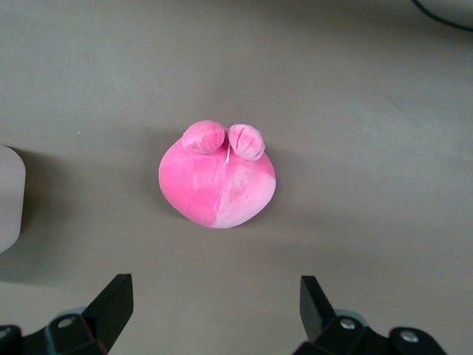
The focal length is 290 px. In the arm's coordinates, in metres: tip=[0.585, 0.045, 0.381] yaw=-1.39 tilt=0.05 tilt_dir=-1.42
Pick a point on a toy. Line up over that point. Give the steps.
Toy: at (217, 177)
Going straight down, the gripper lands at: (220, 200)
Offset right in the image: about -0.004 m
Offset up in the image: about 0.033 m
Image right, in the arm's axes = (cos(yaw), sin(yaw)) = (cos(-1.39), sin(-1.39)) = (0.180, -0.984)
Image up, in the arm's axes = (-sin(yaw), cos(yaw)) = (0.984, 0.180)
Move = offset right * image right + offset up * image up = -0.004 * (0.180, -0.984) + 0.033 * (0.984, 0.180) = (0.032, 0.010) m
Goal = tip + move = (0.585, 0.045) + (0.032, 0.010) = (0.617, 0.055) m
Distance to move = sqrt(0.032^2 + 0.010^2) = 0.034 m
Lined up to begin with (within 0.02 m)? 0.034 >= 0.02, so no
